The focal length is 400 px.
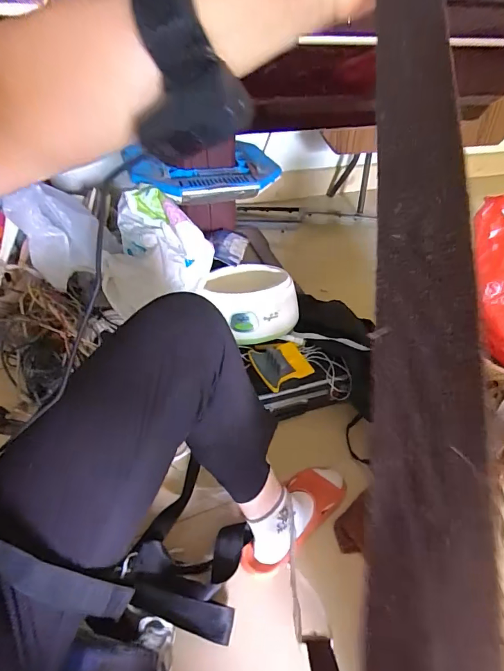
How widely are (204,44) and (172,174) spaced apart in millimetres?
738

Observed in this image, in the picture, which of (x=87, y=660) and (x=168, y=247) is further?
(x=168, y=247)

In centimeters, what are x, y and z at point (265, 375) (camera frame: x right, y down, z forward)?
(3.1, 8.5, 81.5)

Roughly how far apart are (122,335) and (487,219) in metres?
0.617

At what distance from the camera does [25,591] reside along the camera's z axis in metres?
0.356

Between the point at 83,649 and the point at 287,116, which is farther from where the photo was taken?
the point at 287,116

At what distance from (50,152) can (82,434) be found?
297 millimetres

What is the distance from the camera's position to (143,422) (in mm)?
478

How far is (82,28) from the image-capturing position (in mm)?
268

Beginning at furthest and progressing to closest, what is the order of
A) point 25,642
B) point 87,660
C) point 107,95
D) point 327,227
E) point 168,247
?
point 327,227 > point 168,247 > point 87,660 > point 25,642 > point 107,95

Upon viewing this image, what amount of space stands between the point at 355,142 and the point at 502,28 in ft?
2.343

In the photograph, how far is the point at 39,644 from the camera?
0.356 metres

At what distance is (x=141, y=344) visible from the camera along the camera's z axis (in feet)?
1.580

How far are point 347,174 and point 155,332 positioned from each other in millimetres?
1440

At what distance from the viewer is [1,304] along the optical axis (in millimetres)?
884

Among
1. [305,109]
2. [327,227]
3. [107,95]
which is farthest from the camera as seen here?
[327,227]

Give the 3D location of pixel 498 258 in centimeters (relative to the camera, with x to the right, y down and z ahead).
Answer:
(41.9, -12.9, 65.7)

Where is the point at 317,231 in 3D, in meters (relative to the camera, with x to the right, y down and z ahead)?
(0.260, -0.398, 1.555)

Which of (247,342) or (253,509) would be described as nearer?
(253,509)

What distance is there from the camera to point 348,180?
5.518 ft

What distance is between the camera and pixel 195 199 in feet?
3.042

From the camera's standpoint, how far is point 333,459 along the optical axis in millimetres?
865

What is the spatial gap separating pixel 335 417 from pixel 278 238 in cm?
81.7
